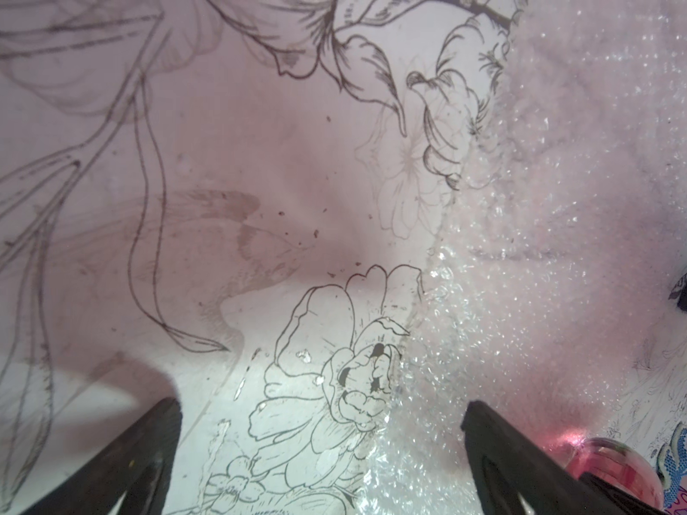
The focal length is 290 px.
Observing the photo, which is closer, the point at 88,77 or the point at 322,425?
the point at 88,77

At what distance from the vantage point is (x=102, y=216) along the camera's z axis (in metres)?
0.074

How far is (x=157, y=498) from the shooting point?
0.081m

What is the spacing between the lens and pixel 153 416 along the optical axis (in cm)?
7.9

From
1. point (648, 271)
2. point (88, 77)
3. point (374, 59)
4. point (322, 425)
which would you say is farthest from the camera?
point (648, 271)

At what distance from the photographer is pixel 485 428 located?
0.281 feet

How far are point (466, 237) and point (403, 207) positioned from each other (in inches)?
1.66

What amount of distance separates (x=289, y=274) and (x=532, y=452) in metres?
0.081

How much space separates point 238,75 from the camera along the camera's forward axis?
3.22 inches

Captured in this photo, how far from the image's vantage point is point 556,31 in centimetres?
13.9

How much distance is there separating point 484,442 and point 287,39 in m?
0.126

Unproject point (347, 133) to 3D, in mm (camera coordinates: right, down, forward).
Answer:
(1, -41, 102)

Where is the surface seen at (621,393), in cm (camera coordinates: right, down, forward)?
(27.0, 12.3, 30.0)

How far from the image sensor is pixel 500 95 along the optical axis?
13.3cm

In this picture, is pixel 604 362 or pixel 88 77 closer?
pixel 88 77

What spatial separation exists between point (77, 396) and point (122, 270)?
3.8 centimetres

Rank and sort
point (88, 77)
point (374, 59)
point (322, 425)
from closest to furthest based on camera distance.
point (88, 77), point (374, 59), point (322, 425)

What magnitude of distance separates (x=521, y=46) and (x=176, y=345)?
0.180 meters

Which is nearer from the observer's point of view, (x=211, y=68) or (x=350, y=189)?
(x=211, y=68)

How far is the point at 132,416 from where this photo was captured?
89 millimetres

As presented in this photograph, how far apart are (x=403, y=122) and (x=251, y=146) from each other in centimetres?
5.9

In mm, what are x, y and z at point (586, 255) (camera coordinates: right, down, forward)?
(161, -2, 202)

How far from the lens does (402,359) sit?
5.66 inches
